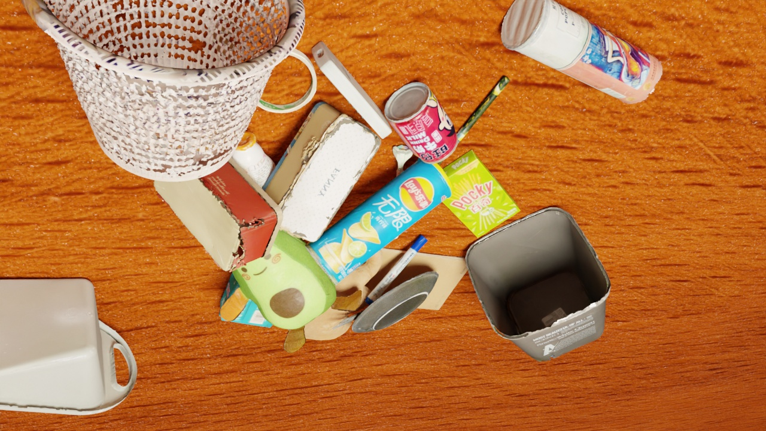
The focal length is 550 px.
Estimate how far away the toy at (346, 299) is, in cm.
92.8
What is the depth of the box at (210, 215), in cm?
66.7
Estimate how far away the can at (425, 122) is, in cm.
71.9
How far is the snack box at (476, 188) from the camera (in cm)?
86.5
